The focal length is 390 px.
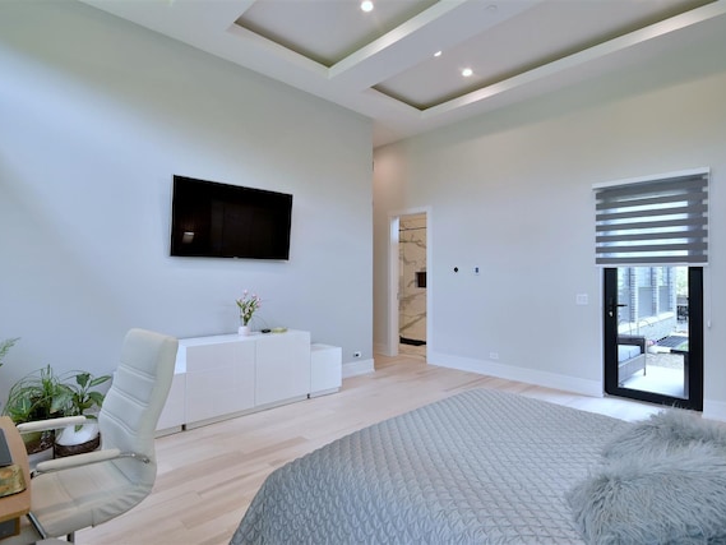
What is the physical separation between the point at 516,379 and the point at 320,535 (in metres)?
4.13

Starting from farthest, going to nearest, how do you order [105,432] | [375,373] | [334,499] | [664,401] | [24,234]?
[375,373]
[664,401]
[24,234]
[105,432]
[334,499]

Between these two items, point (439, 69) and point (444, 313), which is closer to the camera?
point (439, 69)

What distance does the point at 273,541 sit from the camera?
4.67 feet

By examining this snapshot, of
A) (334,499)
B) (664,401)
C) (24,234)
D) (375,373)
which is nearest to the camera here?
(334,499)

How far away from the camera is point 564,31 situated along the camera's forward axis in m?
3.67

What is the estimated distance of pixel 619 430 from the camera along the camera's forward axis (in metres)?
1.73

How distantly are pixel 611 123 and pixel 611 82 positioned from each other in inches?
16.7

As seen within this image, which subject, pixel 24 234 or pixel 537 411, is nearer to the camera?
pixel 537 411

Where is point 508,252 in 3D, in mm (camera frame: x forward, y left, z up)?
(4992, -1841, 259)

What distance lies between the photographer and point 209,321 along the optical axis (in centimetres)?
385

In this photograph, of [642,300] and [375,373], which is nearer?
[642,300]

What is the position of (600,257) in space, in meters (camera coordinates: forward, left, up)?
(4.21, -2.52, 0.16)

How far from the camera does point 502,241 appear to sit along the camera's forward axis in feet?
16.6

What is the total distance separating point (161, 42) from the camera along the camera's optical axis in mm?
3537

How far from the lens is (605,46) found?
3.77 meters

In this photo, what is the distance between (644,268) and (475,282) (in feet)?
6.17

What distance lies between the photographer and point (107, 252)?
3248 mm

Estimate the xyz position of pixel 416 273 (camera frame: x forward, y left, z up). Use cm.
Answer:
(766, -104, -2)

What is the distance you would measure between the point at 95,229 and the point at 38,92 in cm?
107

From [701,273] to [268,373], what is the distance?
4.13 metres

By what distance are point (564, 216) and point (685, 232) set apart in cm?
112

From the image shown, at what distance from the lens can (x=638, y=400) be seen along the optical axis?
4065 millimetres
